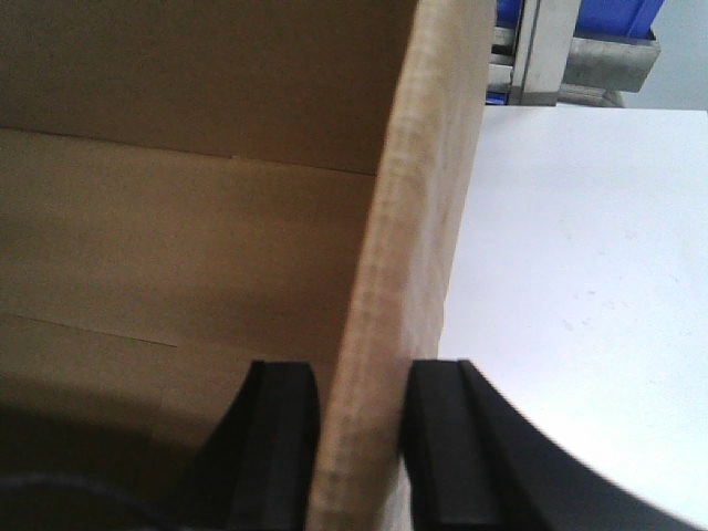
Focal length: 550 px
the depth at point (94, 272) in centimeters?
35.6

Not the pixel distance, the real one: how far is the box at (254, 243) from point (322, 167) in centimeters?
6.9

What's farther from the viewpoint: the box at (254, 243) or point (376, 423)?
box at (254, 243)

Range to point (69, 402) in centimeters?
32.8

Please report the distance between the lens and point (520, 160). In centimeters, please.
67.7

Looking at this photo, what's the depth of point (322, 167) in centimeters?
37.0

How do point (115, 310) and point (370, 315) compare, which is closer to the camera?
point (370, 315)

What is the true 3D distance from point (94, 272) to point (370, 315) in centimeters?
31.9

